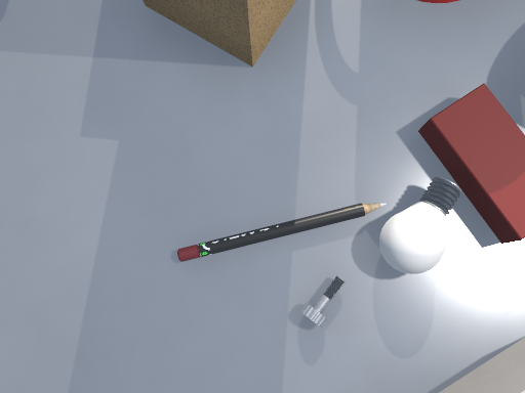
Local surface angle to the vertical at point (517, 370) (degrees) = 0
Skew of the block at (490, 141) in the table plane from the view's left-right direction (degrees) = 57
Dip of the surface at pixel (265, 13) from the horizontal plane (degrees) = 90
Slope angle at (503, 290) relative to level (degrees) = 0
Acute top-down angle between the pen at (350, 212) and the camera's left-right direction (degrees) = 14
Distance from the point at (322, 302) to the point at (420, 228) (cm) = 6
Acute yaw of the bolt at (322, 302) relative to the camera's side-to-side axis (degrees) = 52
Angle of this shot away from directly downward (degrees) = 10
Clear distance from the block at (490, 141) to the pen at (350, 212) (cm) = 4
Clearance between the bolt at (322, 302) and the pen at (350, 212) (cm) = 3
